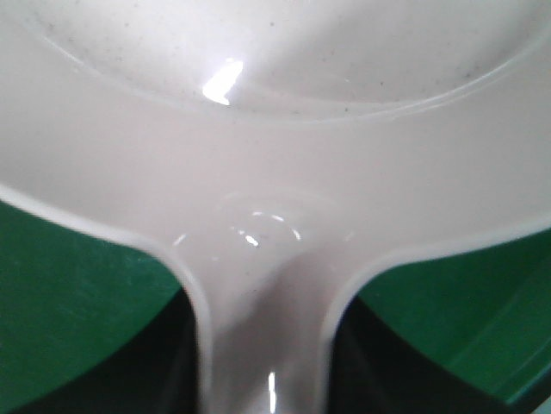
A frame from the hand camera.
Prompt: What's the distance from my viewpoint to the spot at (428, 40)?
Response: Roughly 120 millimeters.

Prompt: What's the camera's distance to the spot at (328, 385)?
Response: I'd say 71 millimeters.

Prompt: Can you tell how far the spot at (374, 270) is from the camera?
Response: Its depth is about 99 millimeters.

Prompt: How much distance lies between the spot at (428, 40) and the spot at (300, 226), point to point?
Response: Just about 64 millimeters.

